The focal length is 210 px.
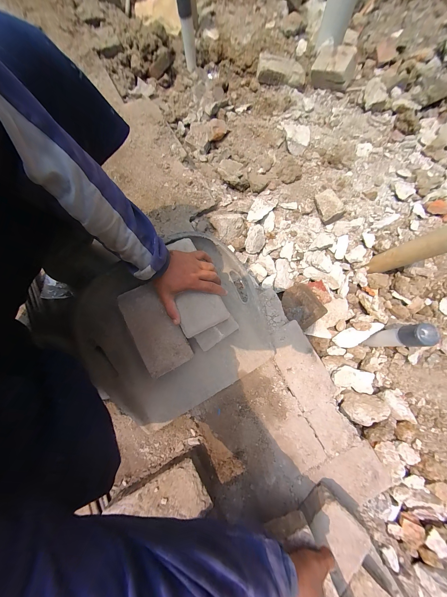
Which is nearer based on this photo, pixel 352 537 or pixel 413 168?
pixel 352 537

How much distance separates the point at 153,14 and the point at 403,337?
70.39 inches

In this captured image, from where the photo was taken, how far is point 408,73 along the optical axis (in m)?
0.919

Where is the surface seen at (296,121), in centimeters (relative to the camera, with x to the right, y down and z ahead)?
(29.1, -70.2, 83.0)

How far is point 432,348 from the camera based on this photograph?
62.2 centimetres

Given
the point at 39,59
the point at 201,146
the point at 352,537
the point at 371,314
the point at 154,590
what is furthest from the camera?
the point at 201,146

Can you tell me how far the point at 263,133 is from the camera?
0.835 metres

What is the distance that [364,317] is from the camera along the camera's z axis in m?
0.654

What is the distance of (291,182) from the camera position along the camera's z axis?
2.568 ft

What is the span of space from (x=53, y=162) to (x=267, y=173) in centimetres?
72.1

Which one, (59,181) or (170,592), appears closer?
(170,592)

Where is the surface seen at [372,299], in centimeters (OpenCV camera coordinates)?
(46.0, 0.3, 64.7)

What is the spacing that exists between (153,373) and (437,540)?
0.778m

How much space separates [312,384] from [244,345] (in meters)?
0.196

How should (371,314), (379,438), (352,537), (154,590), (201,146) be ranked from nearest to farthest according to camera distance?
(154,590), (352,537), (379,438), (371,314), (201,146)

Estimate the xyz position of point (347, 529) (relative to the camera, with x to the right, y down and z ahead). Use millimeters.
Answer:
(238, 442, 402)

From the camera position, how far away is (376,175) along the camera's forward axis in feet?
2.534

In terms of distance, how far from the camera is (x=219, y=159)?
79.7cm

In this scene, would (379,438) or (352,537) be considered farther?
(379,438)

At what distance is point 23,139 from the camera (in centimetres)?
20.3

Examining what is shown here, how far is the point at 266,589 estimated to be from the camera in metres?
0.247

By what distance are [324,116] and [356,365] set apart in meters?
0.989

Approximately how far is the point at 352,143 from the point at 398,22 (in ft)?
2.773
